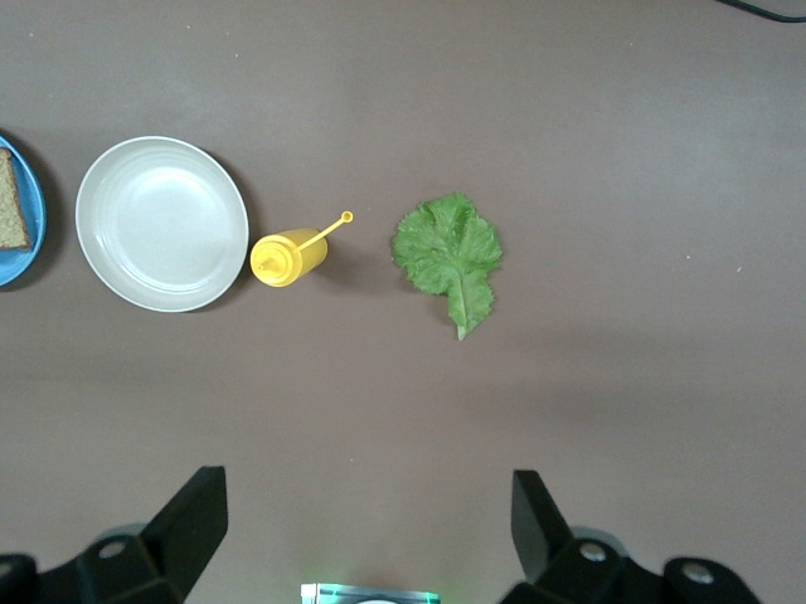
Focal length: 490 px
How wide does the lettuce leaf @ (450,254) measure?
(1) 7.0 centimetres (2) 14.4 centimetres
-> (2) 14.4 centimetres
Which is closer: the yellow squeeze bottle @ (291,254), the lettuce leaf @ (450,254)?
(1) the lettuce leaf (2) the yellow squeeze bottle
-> (2) the yellow squeeze bottle
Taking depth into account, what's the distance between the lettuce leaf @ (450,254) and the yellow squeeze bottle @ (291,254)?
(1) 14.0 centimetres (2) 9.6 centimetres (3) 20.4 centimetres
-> (3) 20.4 centimetres
